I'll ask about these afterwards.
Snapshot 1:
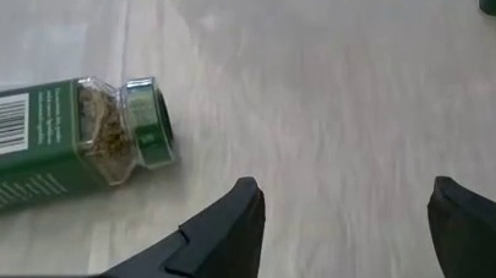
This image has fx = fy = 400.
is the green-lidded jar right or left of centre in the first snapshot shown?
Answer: left
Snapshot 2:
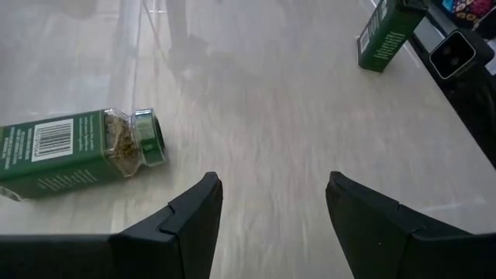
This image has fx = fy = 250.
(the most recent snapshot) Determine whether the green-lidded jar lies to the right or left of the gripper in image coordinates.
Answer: left
